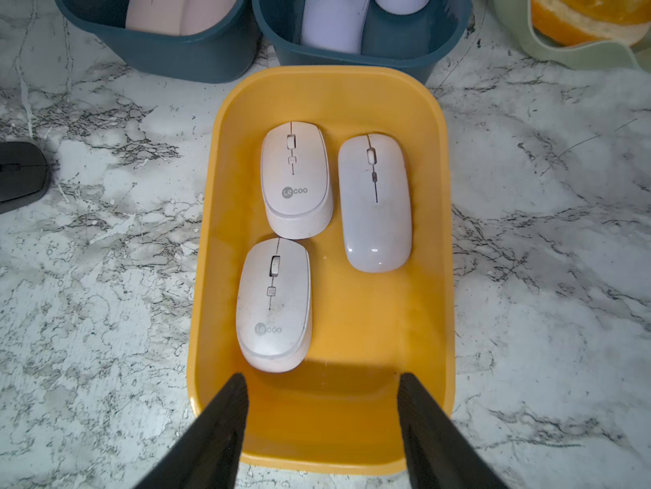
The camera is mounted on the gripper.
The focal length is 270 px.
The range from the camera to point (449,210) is 16.9 centimeters.
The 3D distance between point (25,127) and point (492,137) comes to 46.5 centimeters.
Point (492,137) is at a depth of 25.0 centimeters.
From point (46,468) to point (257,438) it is 19.9 centimeters.
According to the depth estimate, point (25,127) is 27.8 centimeters from the camera.
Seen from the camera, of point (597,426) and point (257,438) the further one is point (597,426).
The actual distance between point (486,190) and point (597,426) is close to 18.9 centimeters.
